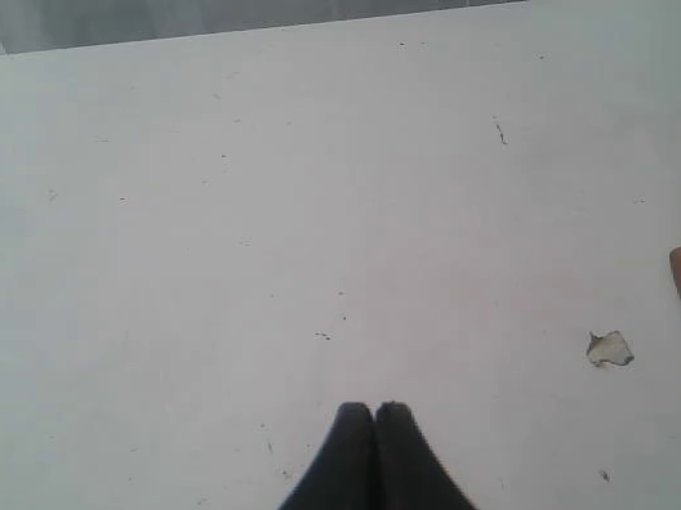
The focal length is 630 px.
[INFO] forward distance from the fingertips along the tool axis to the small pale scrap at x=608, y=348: 17.1 cm
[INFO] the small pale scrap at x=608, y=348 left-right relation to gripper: right
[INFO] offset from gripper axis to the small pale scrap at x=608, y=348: 11.4 cm to the right and 6.4 cm down
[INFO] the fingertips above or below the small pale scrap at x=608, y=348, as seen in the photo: below
